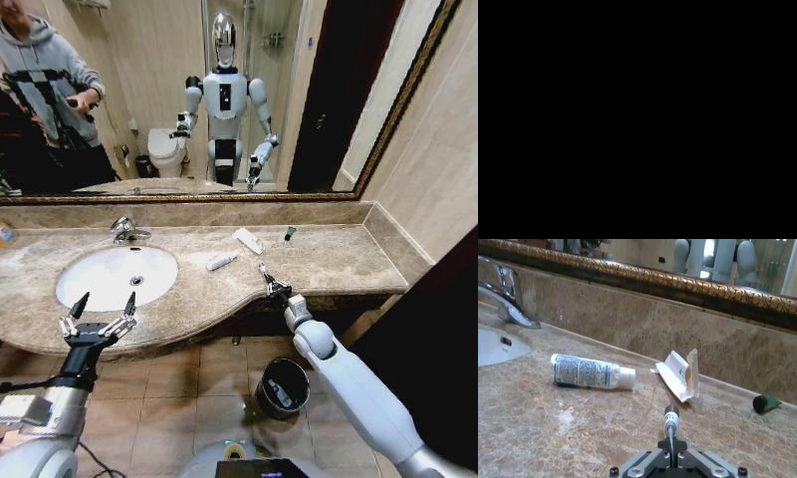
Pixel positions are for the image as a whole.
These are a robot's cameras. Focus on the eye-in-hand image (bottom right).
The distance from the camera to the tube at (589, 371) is 32.1 cm.
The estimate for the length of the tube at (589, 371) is 13.8 cm.
